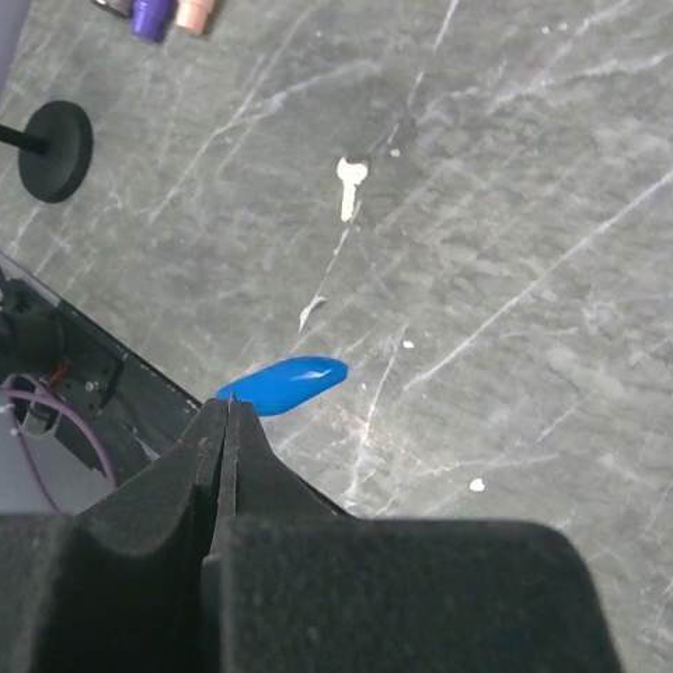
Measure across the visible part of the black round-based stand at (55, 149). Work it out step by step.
Real size ≈ 10.8 cm
Opposite edges: (43, 201), (68, 102)
Size in the image = √((68 − 43)² + (201 − 102)²) = 102 px
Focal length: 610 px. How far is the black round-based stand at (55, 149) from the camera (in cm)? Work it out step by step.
Distance = focal length × real size / size in the image = 610 × 10.8 / 102 = 64.6 cm
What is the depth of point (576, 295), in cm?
38.2
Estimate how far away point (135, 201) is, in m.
0.599
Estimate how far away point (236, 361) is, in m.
0.524
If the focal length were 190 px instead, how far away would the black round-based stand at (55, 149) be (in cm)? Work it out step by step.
Distance = focal length × real size / size in the image = 190 × 10.8 / 102 = 20.1 cm
